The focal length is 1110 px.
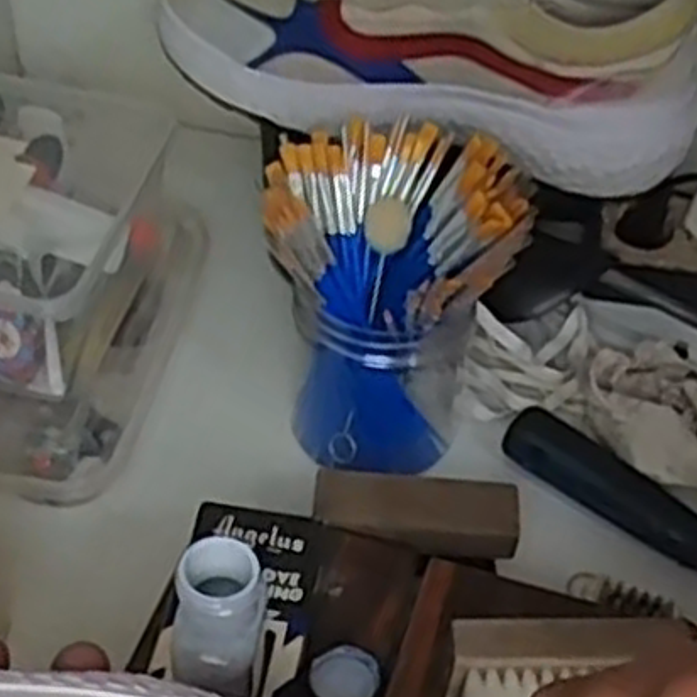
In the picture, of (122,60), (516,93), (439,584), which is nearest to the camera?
(439,584)

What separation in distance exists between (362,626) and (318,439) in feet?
0.427

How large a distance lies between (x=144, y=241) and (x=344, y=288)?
0.146 meters

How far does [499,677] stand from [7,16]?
1.792 ft

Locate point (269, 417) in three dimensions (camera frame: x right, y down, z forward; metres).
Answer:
(-0.042, 0.037, 0.596)

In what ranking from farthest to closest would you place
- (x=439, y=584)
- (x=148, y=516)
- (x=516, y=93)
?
(x=516, y=93), (x=148, y=516), (x=439, y=584)

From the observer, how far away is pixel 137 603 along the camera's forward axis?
511 millimetres

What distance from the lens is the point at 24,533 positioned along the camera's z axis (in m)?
0.514

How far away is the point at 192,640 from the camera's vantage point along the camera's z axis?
1.151 ft

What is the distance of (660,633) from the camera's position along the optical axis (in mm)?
420

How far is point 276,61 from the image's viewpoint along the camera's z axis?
0.625m

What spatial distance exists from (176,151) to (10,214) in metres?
0.211

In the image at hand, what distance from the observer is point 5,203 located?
21.59 inches

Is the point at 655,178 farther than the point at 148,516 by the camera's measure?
Yes

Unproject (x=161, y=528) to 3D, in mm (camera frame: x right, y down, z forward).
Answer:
(-91, 88, 537)

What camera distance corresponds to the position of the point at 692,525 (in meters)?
0.538

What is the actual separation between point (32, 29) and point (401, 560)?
46.4cm

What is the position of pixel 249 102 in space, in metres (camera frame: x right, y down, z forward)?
(-0.054, -0.131, 0.636)

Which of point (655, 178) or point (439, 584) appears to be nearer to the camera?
point (439, 584)

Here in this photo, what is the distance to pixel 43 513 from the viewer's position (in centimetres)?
52.2

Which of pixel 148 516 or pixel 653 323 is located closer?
pixel 148 516

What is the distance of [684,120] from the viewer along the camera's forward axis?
611 mm

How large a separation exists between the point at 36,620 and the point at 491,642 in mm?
212
